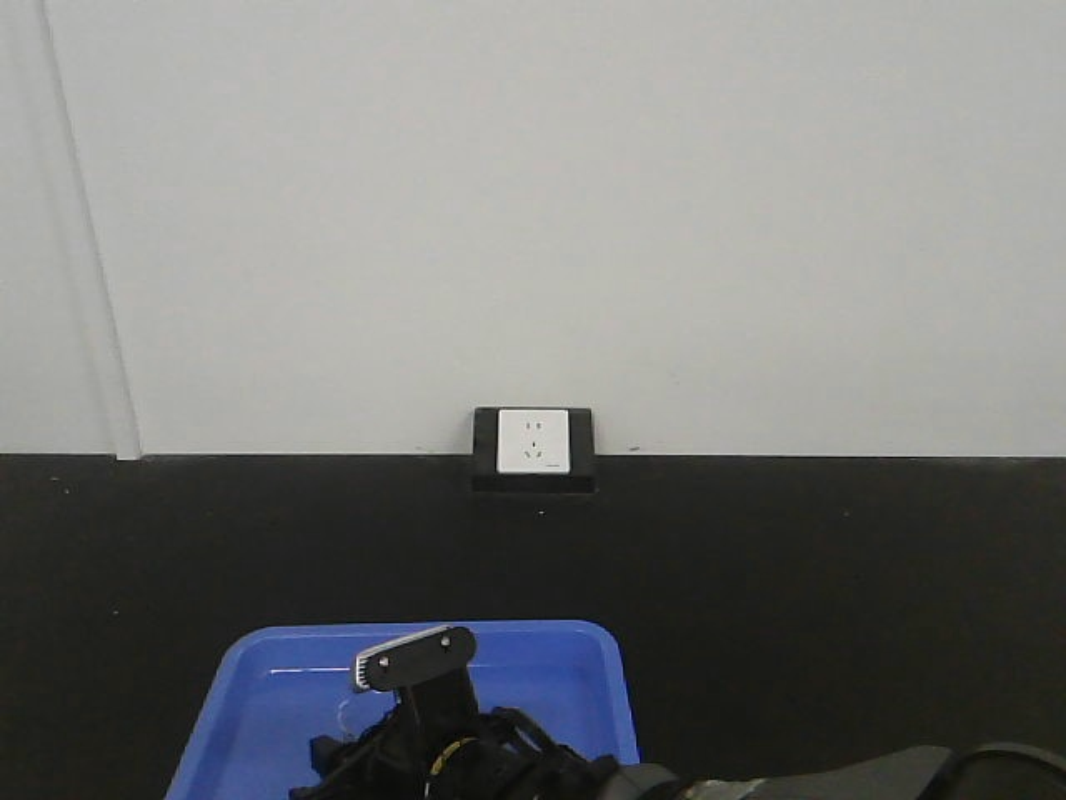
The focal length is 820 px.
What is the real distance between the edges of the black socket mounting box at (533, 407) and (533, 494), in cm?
10.9
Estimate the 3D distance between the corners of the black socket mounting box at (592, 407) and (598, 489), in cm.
10.8
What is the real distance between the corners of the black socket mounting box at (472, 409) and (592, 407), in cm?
15.0
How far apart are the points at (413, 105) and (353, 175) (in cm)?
10.1
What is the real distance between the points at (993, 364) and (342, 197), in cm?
80.0
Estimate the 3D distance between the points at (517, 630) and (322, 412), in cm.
43.5
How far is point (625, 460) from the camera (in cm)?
104.2
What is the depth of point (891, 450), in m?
1.06
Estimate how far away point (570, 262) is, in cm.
94.6
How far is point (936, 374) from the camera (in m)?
1.01
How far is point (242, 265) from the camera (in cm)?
95.0
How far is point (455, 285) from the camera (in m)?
0.96
